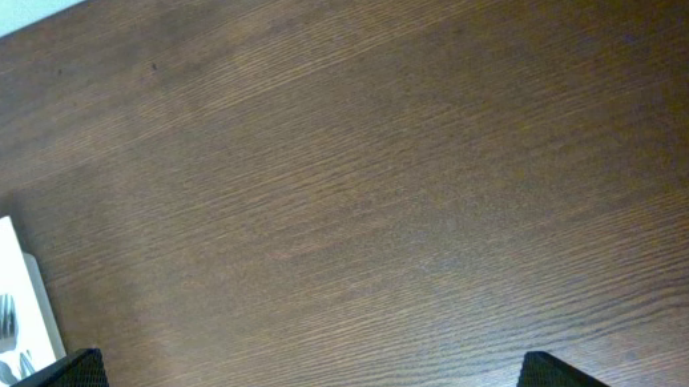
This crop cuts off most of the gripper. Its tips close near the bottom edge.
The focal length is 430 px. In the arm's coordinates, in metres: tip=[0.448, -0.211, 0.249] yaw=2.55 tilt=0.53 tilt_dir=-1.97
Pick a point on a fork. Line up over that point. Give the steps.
Fork: at (5, 322)
Spot straight below the gripper: (344, 286)
Offset right in the picture ≈ -0.284 m
Offset up in the picture ≈ -0.032 m
Picture right, in the arm's axes = (cos(yaw), sin(yaw)) = (cos(2.55), sin(2.55)) = (-0.830, 0.558)
Picture up, in the arm's axes = (-sin(yaw), cos(yaw)) = (-0.558, -0.830)
Move = offset right × picture right + offset up × picture up = -0.284 × (-0.830, 0.558) + (-0.032) × (-0.558, -0.830) = (0.254, -0.132) m
Goal = tip + move = (0.448, -0.211) + (0.254, -0.132) = (0.702, -0.343) m
Length of the move = √(0.254² + (-0.132)²) = 0.286 m
Lined up before moving (within 0.02 m)? 0.286 ≥ 0.02, so no
